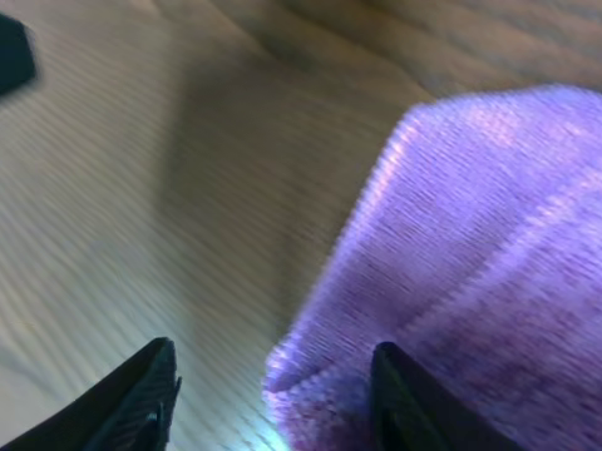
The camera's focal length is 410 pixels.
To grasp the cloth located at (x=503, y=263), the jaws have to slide right.
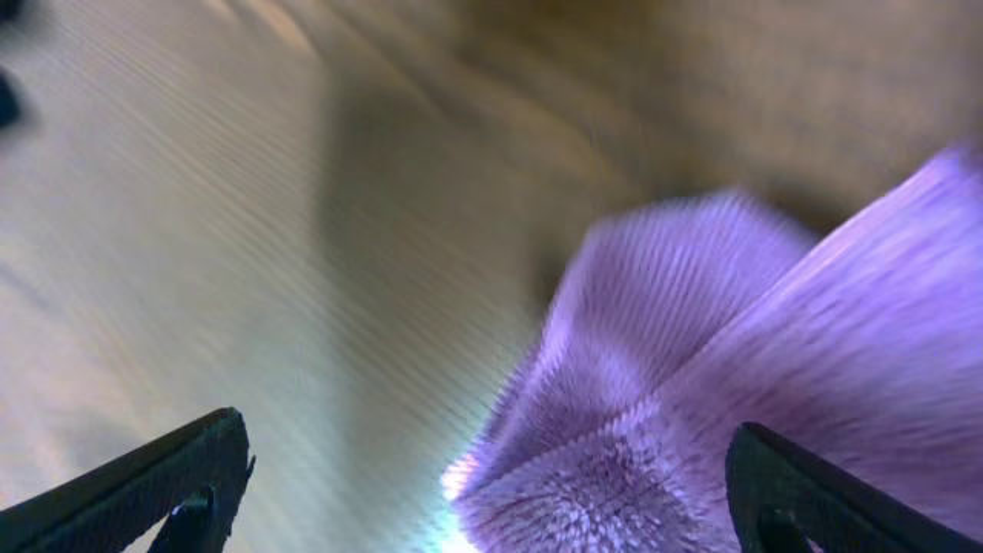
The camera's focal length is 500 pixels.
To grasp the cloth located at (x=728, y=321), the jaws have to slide right.
